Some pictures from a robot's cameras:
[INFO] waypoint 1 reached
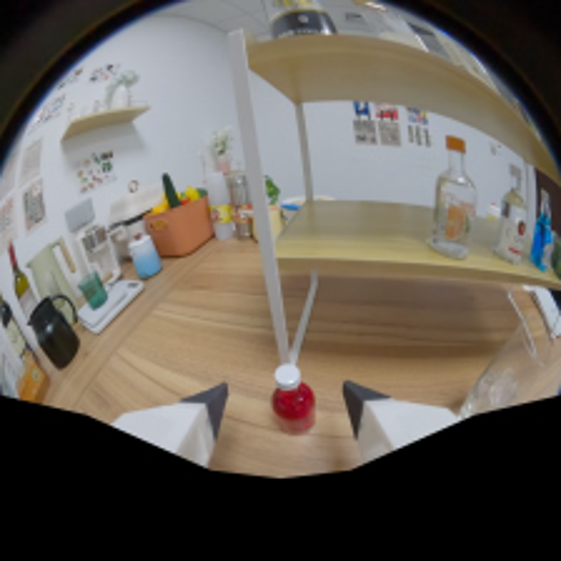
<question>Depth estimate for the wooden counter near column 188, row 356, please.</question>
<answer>28.8 centimeters</answer>
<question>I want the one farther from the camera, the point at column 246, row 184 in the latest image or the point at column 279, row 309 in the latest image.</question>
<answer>the point at column 246, row 184 in the latest image</answer>
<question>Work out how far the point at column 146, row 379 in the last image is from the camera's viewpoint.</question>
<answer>25.2 centimeters</answer>
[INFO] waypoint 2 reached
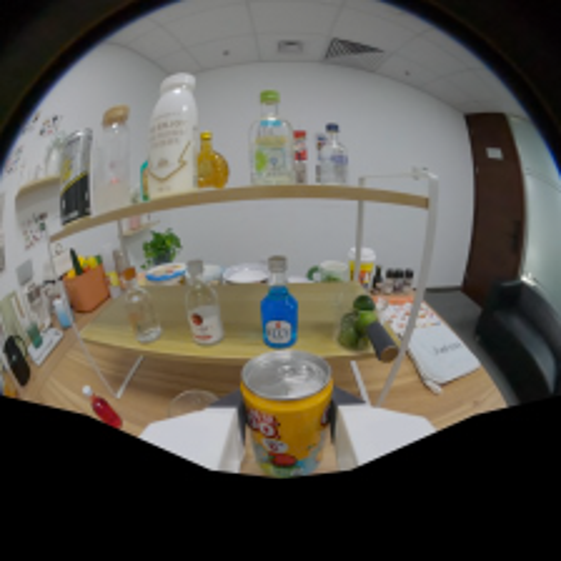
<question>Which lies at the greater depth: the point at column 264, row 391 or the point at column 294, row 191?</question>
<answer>the point at column 294, row 191</answer>
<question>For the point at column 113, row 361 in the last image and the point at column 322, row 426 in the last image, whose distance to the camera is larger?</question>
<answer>the point at column 113, row 361 in the last image</answer>
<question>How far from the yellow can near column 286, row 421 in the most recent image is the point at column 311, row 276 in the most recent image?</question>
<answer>63.0 centimeters</answer>
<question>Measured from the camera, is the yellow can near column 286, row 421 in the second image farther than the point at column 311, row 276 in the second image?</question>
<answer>nope</answer>
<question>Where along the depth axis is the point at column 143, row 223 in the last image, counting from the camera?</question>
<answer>133.1 centimeters</answer>
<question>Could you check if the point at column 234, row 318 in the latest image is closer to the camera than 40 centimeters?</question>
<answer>yep</answer>
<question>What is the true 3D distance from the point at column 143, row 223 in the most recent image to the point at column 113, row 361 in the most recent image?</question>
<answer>127.6 centimeters</answer>
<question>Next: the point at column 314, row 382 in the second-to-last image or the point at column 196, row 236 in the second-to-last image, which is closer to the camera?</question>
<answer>the point at column 314, row 382 in the second-to-last image</answer>
